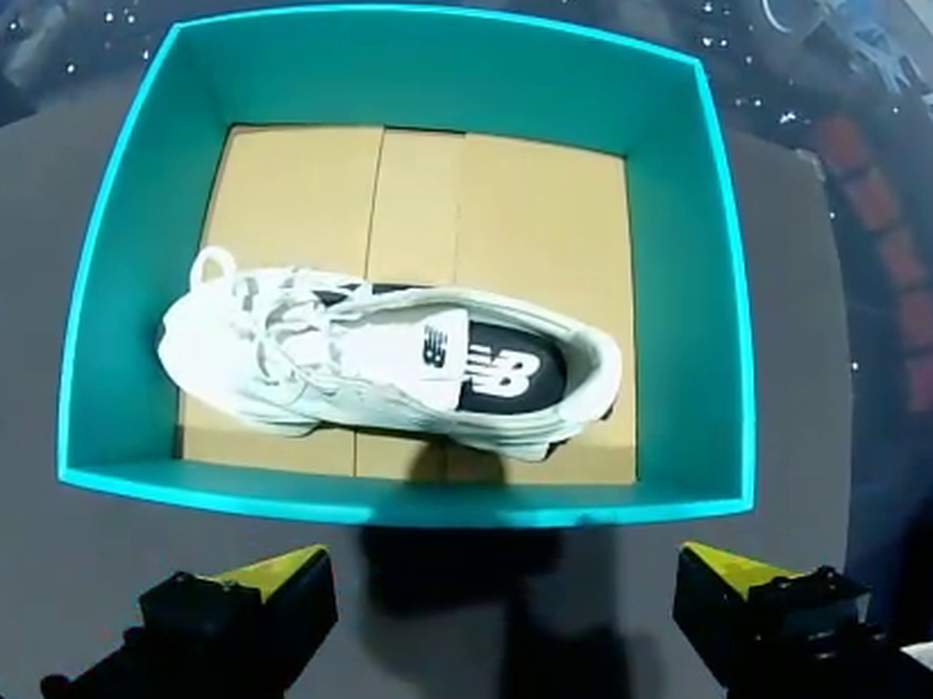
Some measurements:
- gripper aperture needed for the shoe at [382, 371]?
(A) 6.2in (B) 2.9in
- (B)
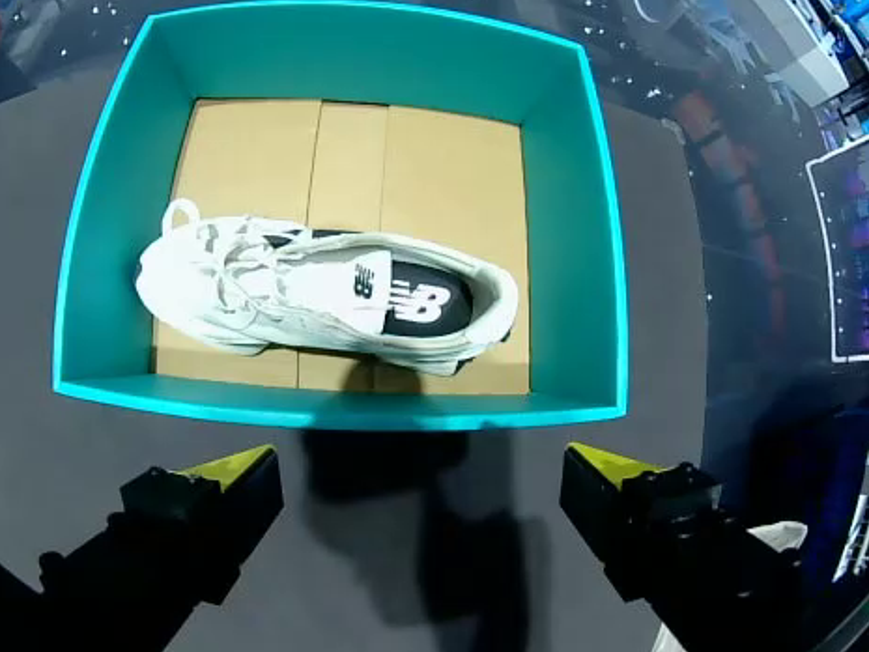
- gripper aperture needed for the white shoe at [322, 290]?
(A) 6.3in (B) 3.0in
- (B)
